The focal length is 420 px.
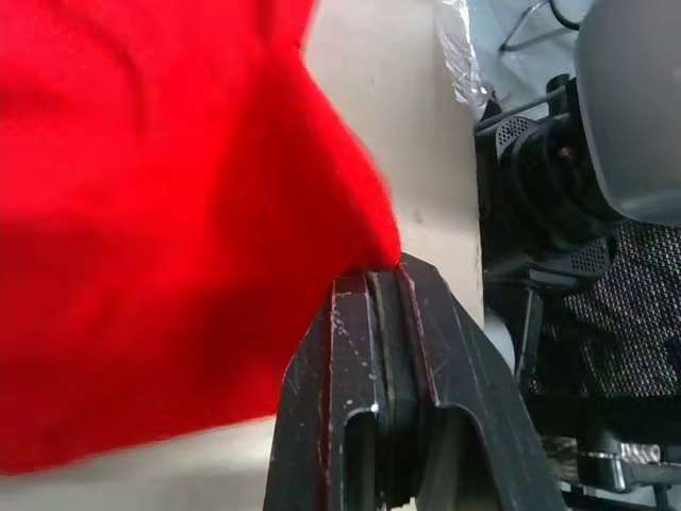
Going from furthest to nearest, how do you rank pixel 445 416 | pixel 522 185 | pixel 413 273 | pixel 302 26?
pixel 522 185
pixel 302 26
pixel 413 273
pixel 445 416

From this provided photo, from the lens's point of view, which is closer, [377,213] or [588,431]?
[377,213]

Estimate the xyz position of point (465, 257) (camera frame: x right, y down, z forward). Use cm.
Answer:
(5.4, 0.1, 18.3)

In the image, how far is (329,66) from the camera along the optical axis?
191 mm

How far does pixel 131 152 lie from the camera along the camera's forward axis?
12.7 centimetres

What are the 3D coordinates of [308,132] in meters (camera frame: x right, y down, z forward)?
(-0.009, -0.032, 0.109)

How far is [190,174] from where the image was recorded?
0.128m

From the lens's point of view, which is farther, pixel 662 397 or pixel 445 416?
pixel 662 397

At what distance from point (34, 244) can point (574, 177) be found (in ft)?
0.895

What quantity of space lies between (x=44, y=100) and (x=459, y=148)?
168 mm

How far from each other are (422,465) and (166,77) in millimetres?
134

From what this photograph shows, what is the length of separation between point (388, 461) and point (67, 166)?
117 millimetres

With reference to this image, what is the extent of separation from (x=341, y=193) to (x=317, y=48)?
131 millimetres

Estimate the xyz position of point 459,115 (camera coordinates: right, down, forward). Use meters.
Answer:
(0.061, -0.071, 0.214)

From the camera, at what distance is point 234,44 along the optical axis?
145mm

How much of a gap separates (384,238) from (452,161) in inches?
5.24

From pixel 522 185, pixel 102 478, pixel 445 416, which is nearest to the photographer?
pixel 445 416

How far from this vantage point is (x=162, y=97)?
13.3 centimetres

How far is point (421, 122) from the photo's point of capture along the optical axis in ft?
0.661

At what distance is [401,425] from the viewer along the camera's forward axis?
5.9cm

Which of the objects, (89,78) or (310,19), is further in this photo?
(310,19)

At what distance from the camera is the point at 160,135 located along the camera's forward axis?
0.427ft

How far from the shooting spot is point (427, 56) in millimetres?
221
